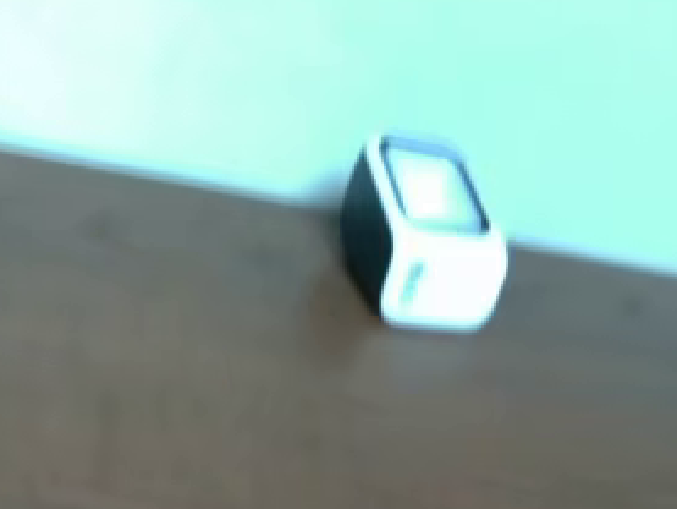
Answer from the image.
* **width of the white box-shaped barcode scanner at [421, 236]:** 0.112 metres
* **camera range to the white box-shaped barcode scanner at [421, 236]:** 0.491 metres
